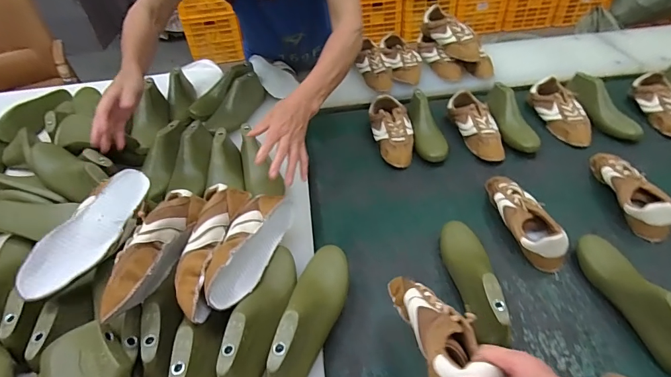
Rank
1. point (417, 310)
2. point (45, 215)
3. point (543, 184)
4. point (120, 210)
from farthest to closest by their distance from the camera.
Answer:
point (543, 184)
point (45, 215)
point (120, 210)
point (417, 310)

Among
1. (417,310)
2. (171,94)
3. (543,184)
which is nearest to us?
(417,310)

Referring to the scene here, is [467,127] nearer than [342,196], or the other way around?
[342,196]

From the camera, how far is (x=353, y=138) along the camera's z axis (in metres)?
1.05

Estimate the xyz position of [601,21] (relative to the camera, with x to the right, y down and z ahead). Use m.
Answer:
(1.081, -0.678, 1.560)

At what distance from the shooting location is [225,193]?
2.108 feet

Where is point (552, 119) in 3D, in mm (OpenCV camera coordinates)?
(564, -179, 998)

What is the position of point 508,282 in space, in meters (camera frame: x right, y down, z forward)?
(0.311, 0.169, 0.691)

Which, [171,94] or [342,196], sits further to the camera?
[171,94]

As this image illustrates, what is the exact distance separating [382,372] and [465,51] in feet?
2.96

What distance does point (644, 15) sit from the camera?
5.177ft

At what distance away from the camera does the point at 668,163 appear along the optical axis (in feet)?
3.02

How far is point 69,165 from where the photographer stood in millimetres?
834

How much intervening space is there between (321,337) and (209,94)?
30.03 inches

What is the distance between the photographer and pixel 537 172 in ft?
2.98

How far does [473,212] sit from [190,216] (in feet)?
1.81

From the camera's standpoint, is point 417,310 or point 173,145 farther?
point 173,145

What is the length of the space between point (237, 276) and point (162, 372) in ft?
0.51

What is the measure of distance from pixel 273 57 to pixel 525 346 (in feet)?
3.19

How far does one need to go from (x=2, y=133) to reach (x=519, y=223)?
1262 mm

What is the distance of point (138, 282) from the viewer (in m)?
0.51

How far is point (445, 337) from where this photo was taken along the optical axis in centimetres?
42.2

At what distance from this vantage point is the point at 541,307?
0.66m
